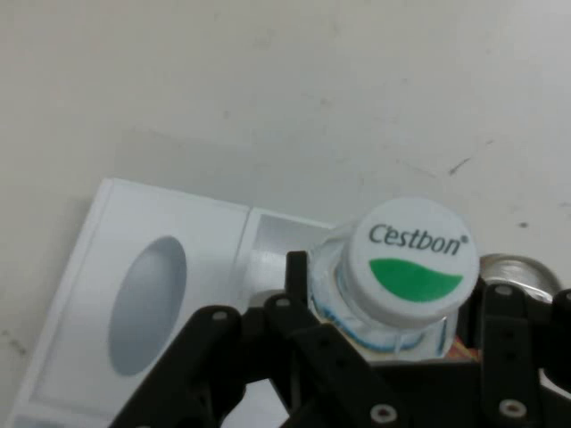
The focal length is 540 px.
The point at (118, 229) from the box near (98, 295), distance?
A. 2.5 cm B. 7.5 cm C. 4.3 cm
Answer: C.
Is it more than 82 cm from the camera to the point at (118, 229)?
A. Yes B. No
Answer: B.
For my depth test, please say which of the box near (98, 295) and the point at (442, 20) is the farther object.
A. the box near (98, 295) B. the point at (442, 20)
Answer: B.
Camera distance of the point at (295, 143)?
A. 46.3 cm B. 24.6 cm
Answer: A.
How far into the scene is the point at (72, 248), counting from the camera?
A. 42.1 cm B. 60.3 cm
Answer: A.
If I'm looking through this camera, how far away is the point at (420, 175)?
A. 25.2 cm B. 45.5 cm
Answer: B.
